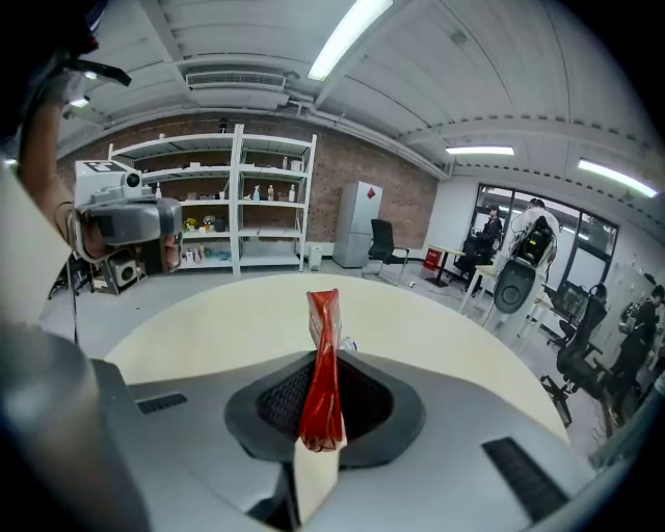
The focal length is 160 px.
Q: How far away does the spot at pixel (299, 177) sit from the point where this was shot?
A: 2.06 m.
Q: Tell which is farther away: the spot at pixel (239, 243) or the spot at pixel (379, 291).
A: The spot at pixel (239, 243).
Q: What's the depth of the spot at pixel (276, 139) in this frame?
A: 1.64 m.
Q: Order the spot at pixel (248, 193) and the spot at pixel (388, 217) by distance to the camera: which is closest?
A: The spot at pixel (248, 193).
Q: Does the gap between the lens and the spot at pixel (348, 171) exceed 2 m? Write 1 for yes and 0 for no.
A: 1
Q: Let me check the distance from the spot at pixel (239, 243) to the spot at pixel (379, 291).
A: 2.44 m.
